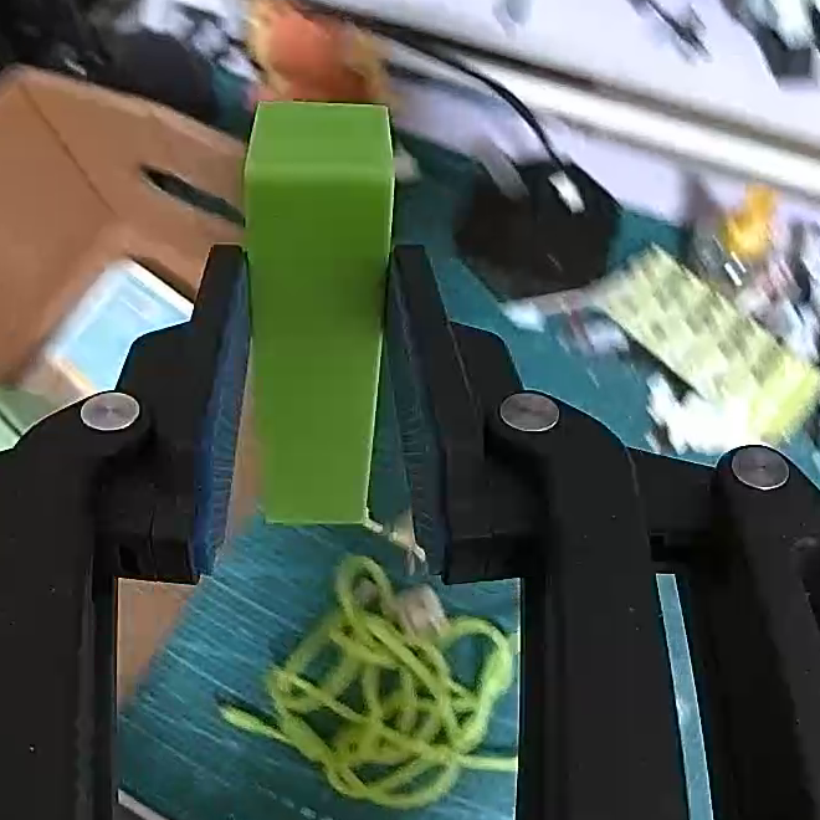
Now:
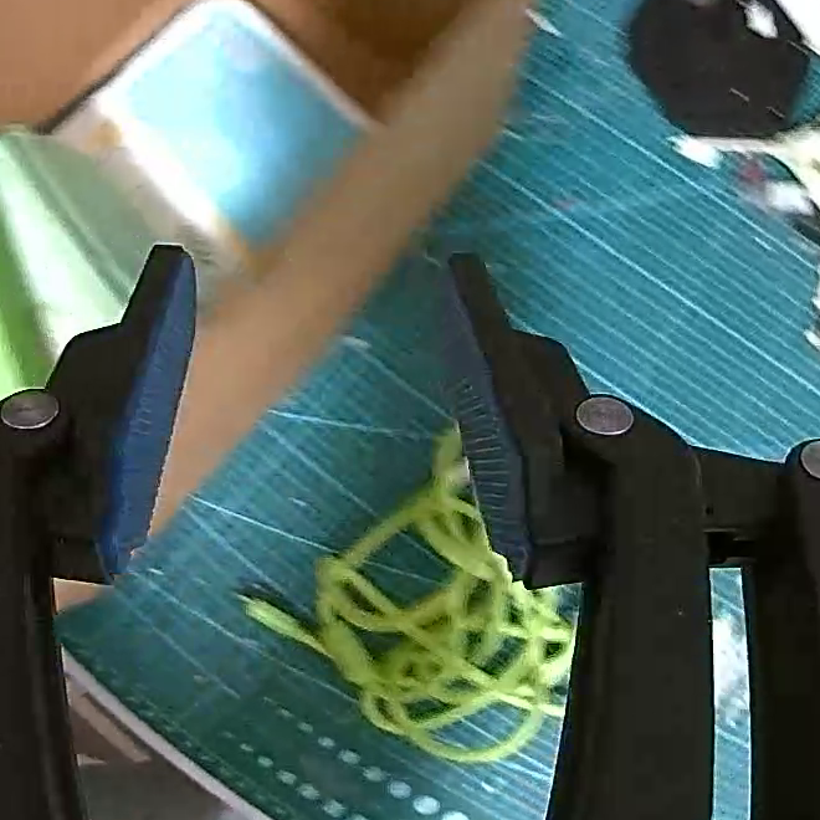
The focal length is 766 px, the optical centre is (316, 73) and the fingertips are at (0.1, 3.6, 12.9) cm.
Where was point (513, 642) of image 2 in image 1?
[429, 713]
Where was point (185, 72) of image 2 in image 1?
[110, 326]
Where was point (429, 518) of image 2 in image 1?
[343, 631]
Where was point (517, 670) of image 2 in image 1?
[436, 735]
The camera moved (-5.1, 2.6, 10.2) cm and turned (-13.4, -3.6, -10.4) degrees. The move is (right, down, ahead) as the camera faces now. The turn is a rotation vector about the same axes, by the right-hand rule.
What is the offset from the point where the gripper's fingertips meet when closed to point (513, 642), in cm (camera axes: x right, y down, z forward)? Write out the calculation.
Same point in image 1: (429, 713)
Lens distortion: too large to triangulate
Depth by eye ≈ 22.6 cm
Right of the camera ≈ 7.6 cm
Down from the camera ≈ 21.8 cm
From the fingertips = (right, down, depth) - fingertips = (7.6, 21.8, 22.6) - (0.1, 3.6, 12.9) = (7.5, 18.2, 9.7) cm
Between the fingers? no
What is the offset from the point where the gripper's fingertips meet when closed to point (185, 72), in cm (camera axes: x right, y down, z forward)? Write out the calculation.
Same point in image 1: (110, 326)
Lens distortion: too large to triangulate
Depth by eye ≈ 34.9 cm
Right of the camera = (x - centre x) · depth / focal length = (185 - 316) · 34.9 / 766 = -6.0 cm
Down from the camera = (y - centre y) · depth / focal length = (72 - 73) · 34.9 / 766 = 0.0 cm
From the fingertips = (right, down, depth) - fingertips = (-6.0, 0.0, 34.9) - (0.1, 3.6, 12.9) = (-6.1, -3.6, 22.0) cm
Between the fingers? no
